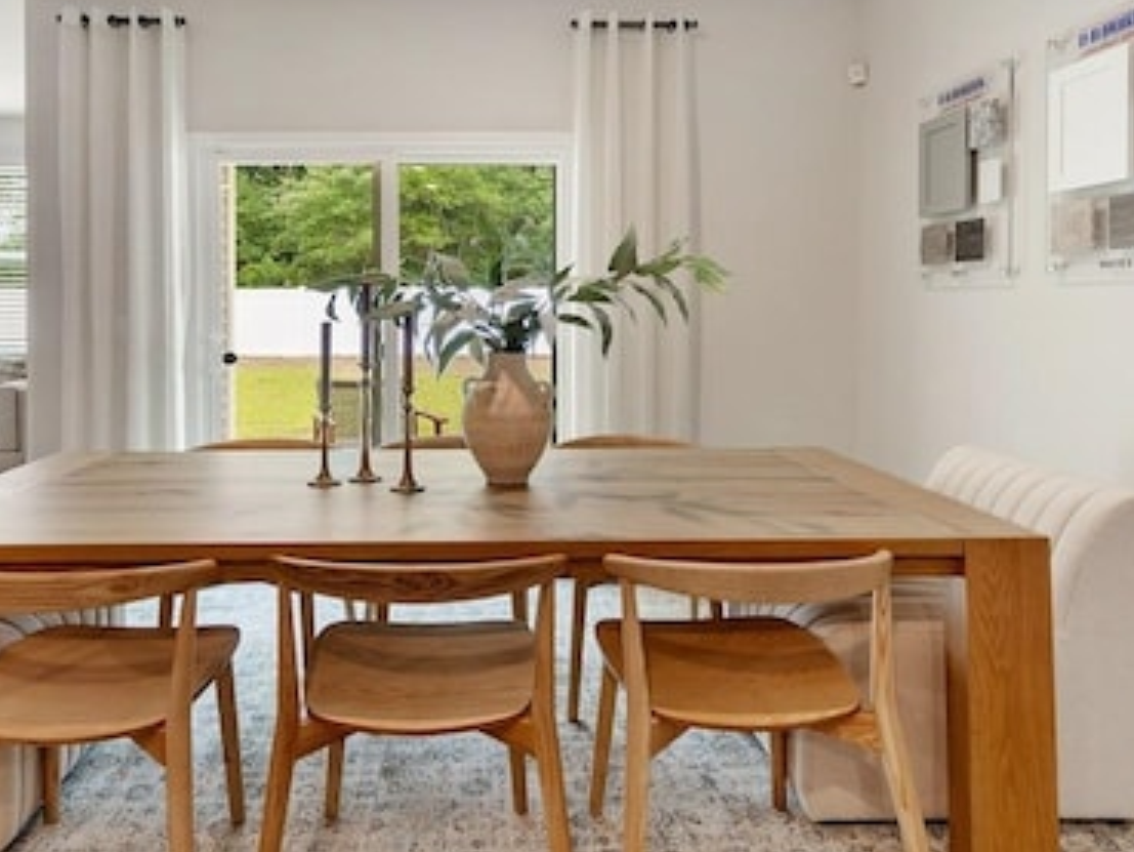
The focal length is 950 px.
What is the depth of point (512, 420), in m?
2.17
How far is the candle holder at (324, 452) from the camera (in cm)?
225.8
